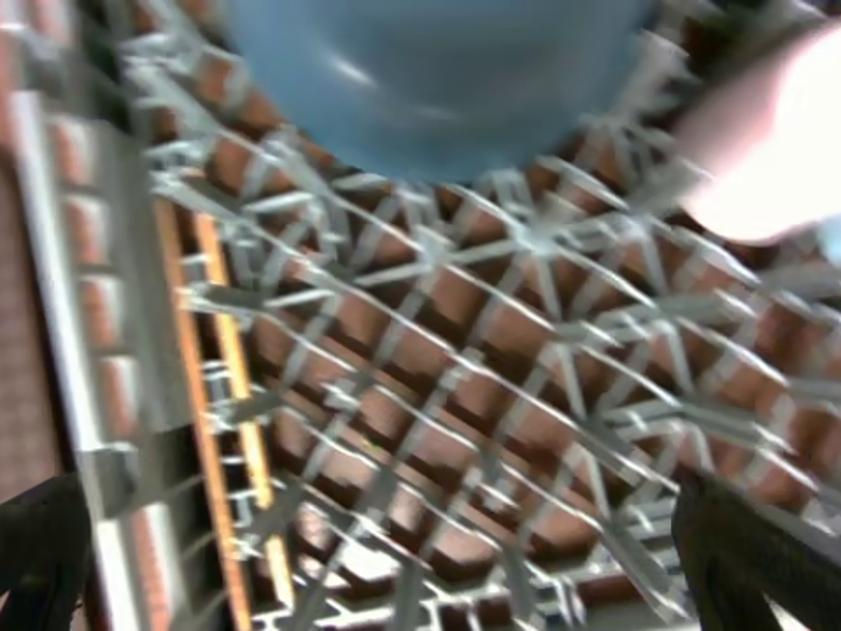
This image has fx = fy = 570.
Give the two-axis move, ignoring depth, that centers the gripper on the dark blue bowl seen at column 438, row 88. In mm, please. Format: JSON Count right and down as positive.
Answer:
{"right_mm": 20, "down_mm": -58}
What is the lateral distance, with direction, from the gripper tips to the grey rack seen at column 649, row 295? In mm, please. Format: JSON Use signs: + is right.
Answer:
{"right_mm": 138}
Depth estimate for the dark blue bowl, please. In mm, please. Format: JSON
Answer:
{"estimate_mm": 227}
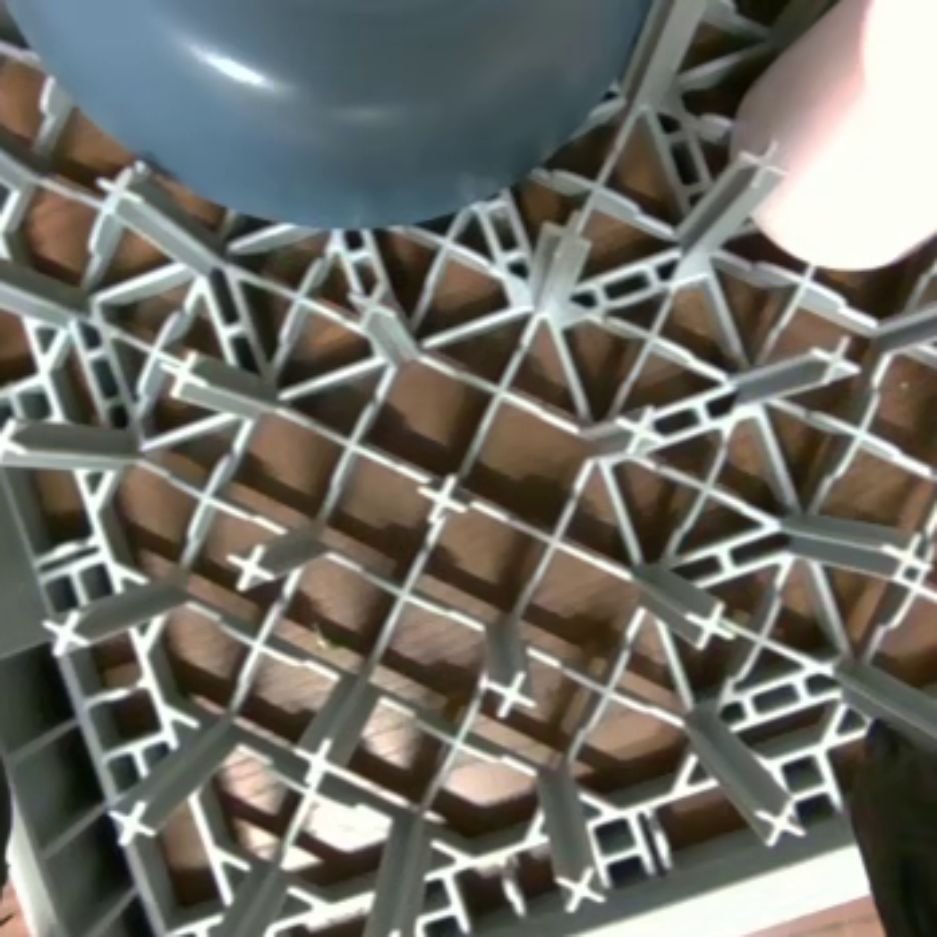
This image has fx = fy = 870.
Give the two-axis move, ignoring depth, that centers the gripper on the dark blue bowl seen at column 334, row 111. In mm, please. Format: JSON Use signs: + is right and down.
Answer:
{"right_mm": -28, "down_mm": -64}
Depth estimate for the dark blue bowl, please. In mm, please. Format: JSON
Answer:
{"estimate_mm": 224}
